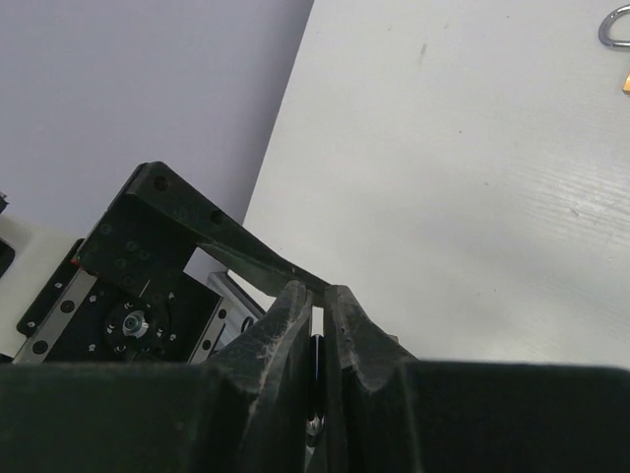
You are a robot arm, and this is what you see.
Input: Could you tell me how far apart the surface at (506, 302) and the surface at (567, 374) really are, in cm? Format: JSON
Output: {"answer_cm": 41.0}
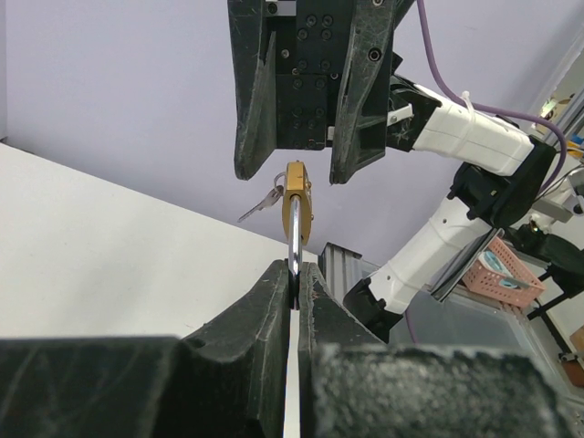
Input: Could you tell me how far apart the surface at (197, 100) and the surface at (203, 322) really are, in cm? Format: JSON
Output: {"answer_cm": 43.0}
